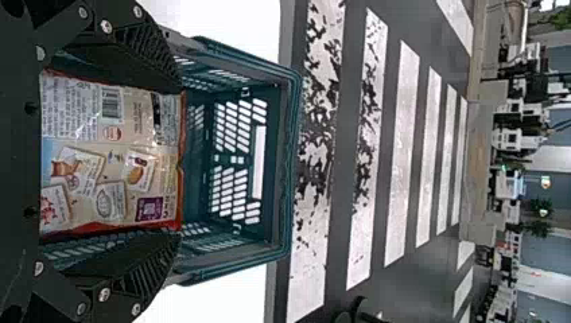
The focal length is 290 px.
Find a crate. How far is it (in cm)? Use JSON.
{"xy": [243, 90], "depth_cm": 37.6}
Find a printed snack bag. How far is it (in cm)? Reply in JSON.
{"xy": [112, 135], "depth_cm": 28.4}
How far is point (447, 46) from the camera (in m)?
4.085
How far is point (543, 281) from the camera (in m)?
10.677
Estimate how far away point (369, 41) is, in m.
2.350
